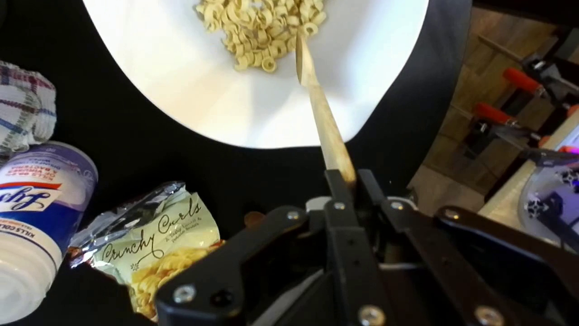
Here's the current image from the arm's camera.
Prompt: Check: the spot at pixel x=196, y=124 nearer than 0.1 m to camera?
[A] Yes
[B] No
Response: B

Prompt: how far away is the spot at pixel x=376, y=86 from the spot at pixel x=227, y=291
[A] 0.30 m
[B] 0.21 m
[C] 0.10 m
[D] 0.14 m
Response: A

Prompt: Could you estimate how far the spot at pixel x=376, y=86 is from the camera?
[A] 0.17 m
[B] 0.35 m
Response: B

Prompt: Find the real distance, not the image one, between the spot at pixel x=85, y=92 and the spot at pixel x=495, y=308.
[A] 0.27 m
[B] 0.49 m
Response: B

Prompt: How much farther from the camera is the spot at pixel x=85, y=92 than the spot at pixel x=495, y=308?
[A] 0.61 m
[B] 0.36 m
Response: B

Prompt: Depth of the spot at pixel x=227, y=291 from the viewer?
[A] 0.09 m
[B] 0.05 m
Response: A

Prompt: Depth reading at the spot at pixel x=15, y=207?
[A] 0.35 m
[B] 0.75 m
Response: A

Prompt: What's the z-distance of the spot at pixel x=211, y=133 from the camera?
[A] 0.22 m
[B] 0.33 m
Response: B

